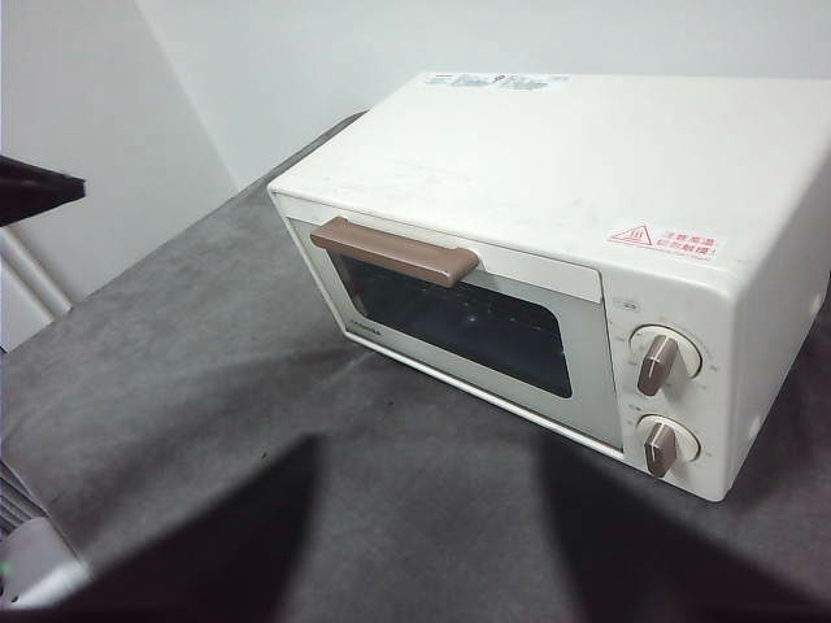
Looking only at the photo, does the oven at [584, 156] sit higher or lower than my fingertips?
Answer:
higher
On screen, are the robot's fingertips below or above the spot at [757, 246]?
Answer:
below
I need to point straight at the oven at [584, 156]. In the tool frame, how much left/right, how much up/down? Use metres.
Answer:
0.100 m right and 0.028 m up
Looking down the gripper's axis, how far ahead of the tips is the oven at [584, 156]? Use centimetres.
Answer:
27.6 cm
